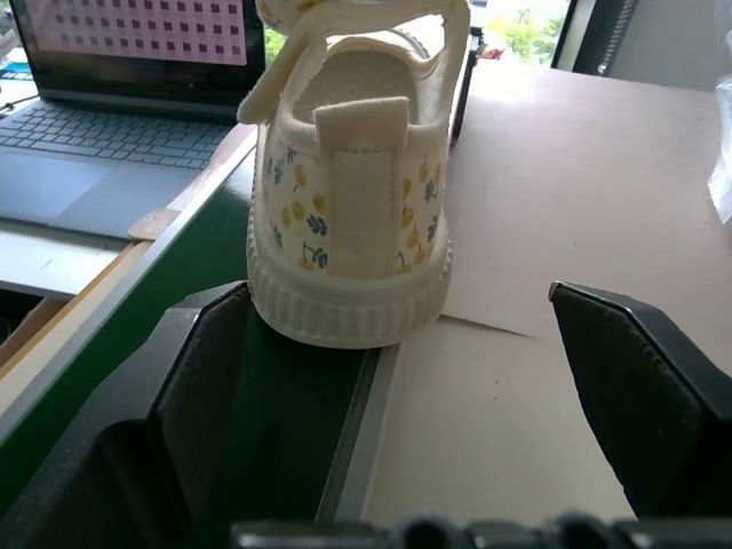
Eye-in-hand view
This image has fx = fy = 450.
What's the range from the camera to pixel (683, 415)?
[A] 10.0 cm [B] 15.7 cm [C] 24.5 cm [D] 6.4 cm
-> D
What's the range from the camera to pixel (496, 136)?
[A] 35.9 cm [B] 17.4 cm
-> A
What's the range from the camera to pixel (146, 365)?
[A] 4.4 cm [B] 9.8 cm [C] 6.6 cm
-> C
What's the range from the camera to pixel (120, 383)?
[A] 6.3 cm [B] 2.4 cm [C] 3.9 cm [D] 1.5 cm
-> A
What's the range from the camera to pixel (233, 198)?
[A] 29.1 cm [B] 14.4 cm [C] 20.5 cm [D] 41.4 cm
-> C
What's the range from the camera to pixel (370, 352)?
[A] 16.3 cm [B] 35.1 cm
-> A
